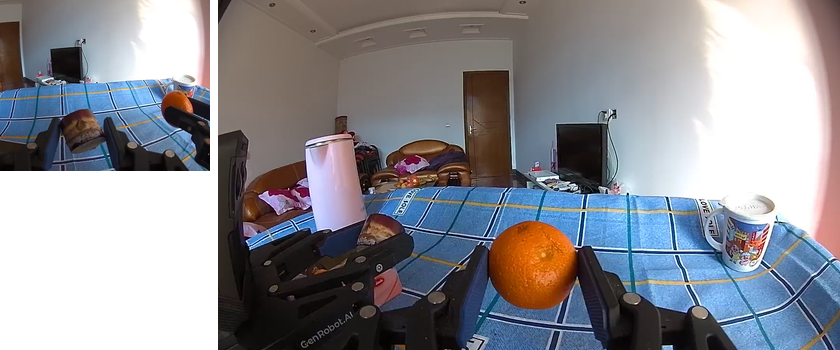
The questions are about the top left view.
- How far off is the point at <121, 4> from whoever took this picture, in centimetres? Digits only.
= 120.1
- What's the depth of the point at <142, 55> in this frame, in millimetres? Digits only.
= 1233
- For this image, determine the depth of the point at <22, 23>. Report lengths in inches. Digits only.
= 127.4
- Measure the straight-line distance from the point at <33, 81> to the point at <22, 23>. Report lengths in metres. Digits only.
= 2.018
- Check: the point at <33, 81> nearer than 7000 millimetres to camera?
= Yes.
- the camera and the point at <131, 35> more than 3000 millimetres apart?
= No.
